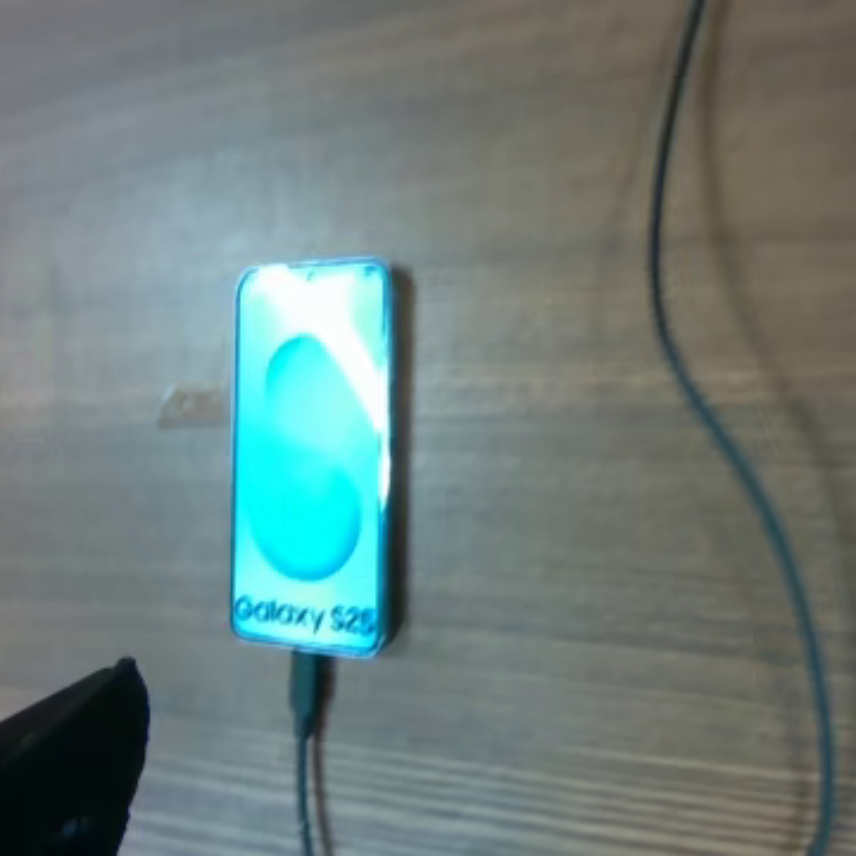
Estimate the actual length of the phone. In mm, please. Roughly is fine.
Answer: 147 mm
